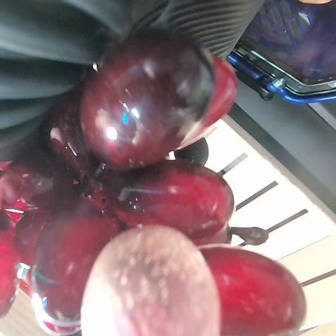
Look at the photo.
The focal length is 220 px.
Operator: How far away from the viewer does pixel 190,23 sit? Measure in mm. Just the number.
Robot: 72
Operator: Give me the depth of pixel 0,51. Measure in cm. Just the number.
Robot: 4
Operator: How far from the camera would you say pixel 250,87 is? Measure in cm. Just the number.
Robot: 34
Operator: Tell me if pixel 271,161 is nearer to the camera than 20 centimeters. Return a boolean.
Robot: False
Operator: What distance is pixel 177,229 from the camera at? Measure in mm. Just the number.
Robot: 67
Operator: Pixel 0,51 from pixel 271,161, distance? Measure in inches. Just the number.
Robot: 12
